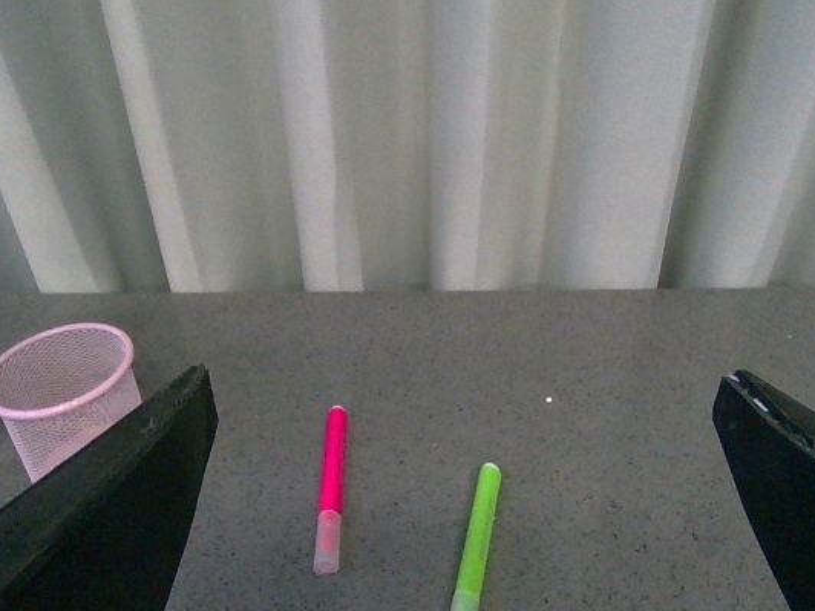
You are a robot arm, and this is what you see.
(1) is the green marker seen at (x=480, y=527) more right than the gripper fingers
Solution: Yes.
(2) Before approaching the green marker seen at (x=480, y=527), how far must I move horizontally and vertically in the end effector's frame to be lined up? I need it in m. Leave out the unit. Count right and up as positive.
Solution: [0.039, -0.275]
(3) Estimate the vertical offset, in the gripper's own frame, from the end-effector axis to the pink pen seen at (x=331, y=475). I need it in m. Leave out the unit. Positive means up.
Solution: -0.274
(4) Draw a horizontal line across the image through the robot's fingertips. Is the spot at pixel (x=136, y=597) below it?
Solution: Yes.
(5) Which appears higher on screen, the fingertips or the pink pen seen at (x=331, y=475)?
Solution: The fingertips.
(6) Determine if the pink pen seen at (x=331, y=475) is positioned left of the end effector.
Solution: Yes.
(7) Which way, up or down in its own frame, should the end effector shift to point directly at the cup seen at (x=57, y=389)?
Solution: down
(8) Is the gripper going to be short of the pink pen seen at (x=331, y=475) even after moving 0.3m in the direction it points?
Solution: No.
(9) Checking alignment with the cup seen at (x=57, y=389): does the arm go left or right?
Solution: left
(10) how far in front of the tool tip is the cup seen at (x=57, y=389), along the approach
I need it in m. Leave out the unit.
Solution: 0.239
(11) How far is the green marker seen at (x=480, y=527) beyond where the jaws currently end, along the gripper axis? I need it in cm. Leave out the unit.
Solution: 17.0
